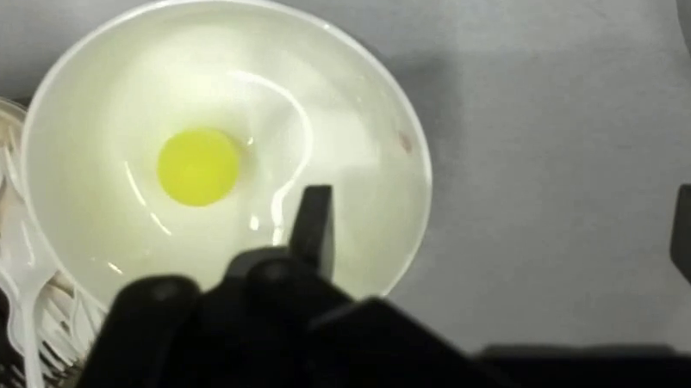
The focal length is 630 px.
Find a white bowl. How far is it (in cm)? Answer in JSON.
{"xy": [221, 61], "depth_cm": 32.0}
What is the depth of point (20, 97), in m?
0.334
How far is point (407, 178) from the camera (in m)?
0.301
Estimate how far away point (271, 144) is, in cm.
34.1
